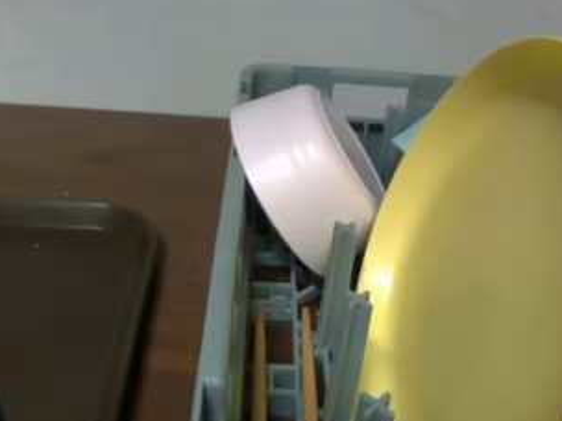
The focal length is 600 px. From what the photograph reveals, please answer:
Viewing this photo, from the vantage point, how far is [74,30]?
56.6 cm

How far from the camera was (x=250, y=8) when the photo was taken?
21.95 inches

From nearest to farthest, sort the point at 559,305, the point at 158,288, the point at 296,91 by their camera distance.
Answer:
1. the point at 559,305
2. the point at 296,91
3. the point at 158,288

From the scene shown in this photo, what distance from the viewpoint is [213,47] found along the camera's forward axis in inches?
22.66

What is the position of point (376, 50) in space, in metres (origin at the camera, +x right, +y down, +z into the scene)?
(0.093, -0.156, 0.581)

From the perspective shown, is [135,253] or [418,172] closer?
[418,172]

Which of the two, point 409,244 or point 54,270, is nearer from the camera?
point 409,244

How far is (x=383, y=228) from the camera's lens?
0.31 metres

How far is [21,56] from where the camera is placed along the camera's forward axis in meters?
0.58

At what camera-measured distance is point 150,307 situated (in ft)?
1.21

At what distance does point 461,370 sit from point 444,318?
0.093 feet

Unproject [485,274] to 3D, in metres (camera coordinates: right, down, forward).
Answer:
(0.087, 0.027, 0.254)

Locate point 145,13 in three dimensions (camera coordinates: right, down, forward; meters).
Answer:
(-0.127, -0.184, 0.558)

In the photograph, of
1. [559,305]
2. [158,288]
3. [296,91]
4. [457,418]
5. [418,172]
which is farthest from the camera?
[158,288]

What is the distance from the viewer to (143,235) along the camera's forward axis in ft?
1.40

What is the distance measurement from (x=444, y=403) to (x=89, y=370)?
0.18 meters

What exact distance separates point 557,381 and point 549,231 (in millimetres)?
56

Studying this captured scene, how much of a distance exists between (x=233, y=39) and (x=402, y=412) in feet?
1.34

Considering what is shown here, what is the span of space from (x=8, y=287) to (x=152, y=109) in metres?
0.28

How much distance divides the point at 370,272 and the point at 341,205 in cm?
3.7

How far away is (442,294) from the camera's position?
0.28 m

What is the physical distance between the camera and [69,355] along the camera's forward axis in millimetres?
325

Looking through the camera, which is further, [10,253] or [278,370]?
[10,253]
